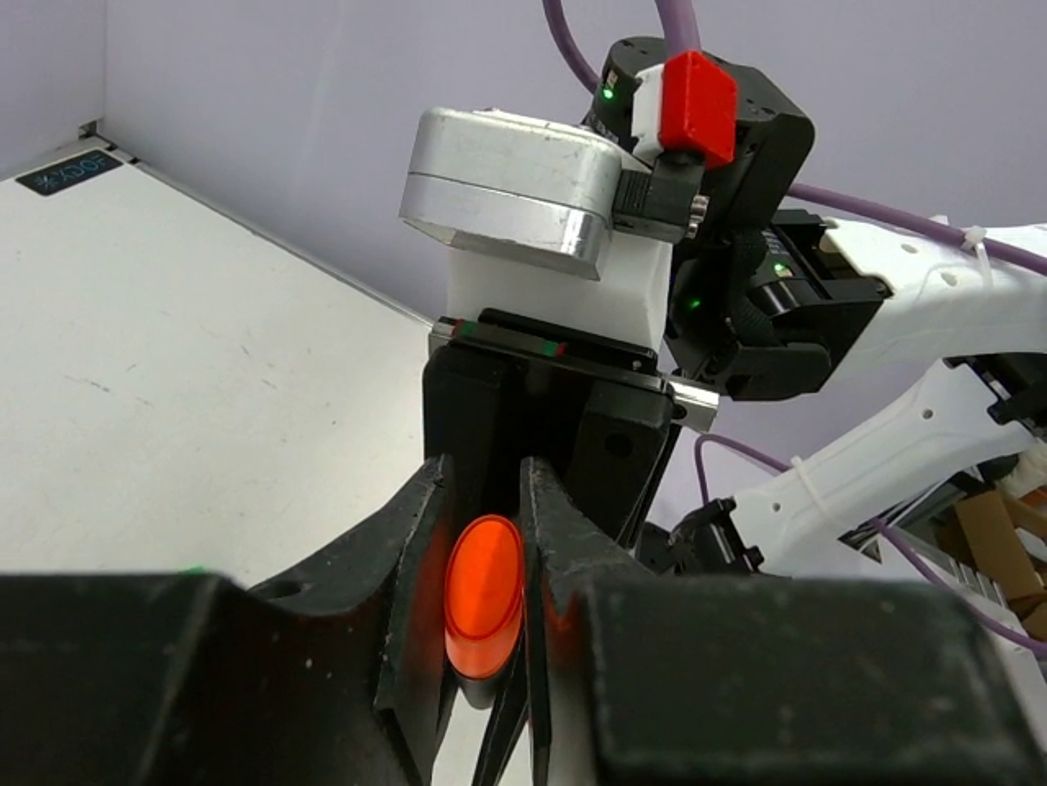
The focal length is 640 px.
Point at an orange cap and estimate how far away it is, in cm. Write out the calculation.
Position in the image: (485, 569)
Edge pixels: (484, 516), (484, 677)
Span in pixels = 677 - 516 = 161 px
Real span ≈ 3.1 cm
Depth = focal length × real span / span in pixels = 640 × 3.1 / 161 = 12.3 cm
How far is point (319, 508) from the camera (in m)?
0.528
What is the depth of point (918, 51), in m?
0.520
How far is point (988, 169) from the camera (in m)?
0.556
